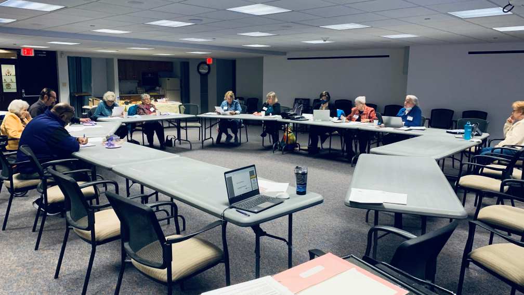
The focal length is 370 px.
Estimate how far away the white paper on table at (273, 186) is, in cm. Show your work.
Edge pixels: (258, 185), (288, 185)
Physical span ≈ 22.2 cm
Span in the image = 288 - 258 = 30 px
Depth = focal length · physical span / span in the image = 370 · 22.2 / 30 = 273.8 cm
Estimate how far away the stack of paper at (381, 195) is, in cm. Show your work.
Edge pixels: (349, 194), (407, 200)
Physical span ≈ 38.3 cm
Span in the image = √((407 - 349)² + (200 - 194)²) = 58 px
Depth = focal length · physical span / span in the image = 370 · 38.3 / 58 = 244.3 cm
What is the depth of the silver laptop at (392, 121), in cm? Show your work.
Edge pixels: (382, 121), (403, 122)
Physical span ≈ 34.4 cm
Span in the image = √((403 - 382)² + (122 - 121)²) = 21 px
Depth = focal length · physical span / span in the image = 370 · 34.4 / 21 = 606.1 cm
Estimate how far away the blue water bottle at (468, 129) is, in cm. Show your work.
Edge pixels: (468, 121), (467, 140)
Physical span ≈ 25.7 cm
Span in the image = √((468 - 467)² + (140 - 121)²) = 19 px
Depth = focal length · physical span / span in the image = 370 · 25.7 / 19 = 500.5 cm
